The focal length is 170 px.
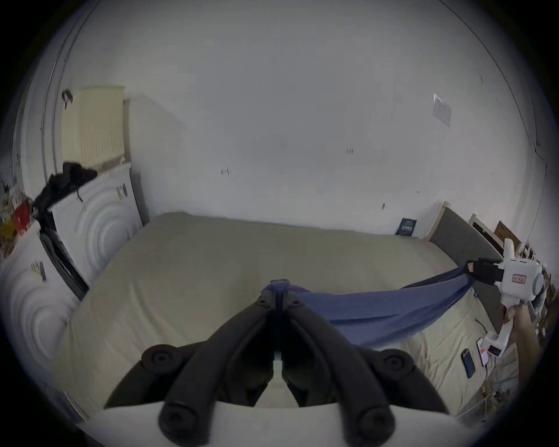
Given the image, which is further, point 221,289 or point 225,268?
point 225,268

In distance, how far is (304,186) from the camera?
0.87 m

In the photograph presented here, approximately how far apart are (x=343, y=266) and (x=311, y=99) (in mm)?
800

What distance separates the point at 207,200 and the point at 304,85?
0.81 m

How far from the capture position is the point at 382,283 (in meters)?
0.60

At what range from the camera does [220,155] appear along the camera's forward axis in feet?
2.57

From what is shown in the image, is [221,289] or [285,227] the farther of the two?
[285,227]

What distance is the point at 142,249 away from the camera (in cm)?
58.1

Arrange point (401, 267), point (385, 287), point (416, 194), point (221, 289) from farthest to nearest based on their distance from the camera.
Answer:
point (416, 194) → point (401, 267) → point (385, 287) → point (221, 289)

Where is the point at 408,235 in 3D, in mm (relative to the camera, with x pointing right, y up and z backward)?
(992, -88, -1027)

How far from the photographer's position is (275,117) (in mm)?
688

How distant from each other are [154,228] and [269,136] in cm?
77.2

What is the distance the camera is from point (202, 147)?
753 mm

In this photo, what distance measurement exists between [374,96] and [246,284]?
3.507 feet

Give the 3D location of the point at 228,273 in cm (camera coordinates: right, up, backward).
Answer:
(-18.8, -18.3, -57.8)

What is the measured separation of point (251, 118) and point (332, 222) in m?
0.75

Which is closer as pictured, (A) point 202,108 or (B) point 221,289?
(B) point 221,289

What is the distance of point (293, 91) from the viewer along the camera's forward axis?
61.6 centimetres

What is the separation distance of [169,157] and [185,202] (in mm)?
300

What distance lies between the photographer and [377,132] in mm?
698

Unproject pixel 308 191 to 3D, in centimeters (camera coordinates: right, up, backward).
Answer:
(15.9, 18.2, -88.4)

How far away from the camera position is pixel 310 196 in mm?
901

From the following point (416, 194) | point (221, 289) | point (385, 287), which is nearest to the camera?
point (221, 289)
